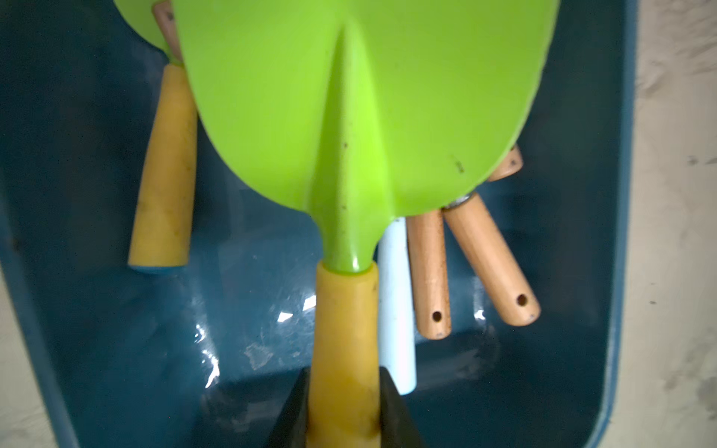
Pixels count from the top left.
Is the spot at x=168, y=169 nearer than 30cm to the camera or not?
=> Yes.
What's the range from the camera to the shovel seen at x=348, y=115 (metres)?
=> Approx. 0.056m.
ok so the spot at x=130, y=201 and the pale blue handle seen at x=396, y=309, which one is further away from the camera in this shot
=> The pale blue handle seen at x=396, y=309.
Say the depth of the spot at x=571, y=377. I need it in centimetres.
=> Approx. 13.9cm.
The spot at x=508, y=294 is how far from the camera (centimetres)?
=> Approx. 15.1cm.
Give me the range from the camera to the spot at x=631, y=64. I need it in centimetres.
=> Approx. 11.0cm.
